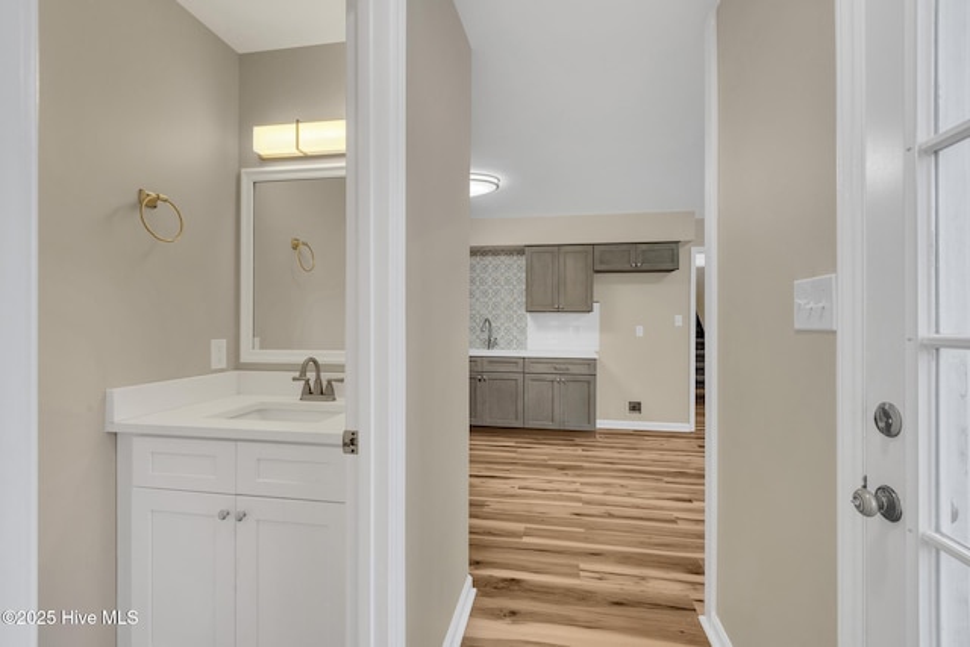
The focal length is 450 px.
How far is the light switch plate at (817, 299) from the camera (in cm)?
101.2
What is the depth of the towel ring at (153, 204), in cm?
157.9
